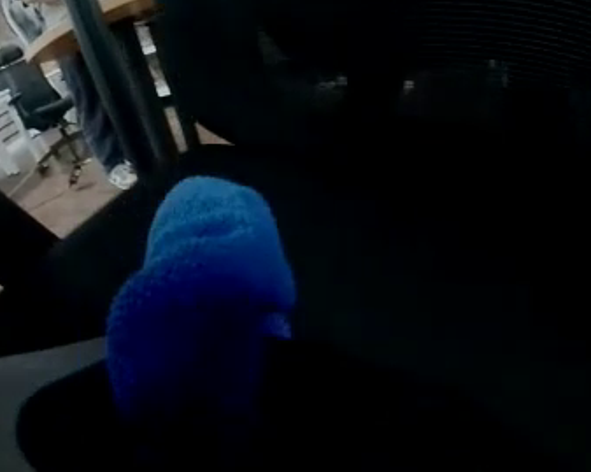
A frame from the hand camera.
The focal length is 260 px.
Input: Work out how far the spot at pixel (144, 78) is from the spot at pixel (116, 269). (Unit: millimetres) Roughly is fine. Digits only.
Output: 429
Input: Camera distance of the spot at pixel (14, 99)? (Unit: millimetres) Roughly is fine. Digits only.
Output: 1018
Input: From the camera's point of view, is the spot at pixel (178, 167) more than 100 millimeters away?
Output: yes
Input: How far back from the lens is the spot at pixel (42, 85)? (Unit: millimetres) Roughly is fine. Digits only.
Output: 1187
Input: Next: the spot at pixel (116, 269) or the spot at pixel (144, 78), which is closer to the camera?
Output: spot at pixel (116, 269)
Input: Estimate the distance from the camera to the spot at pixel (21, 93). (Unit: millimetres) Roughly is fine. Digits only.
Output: 1064
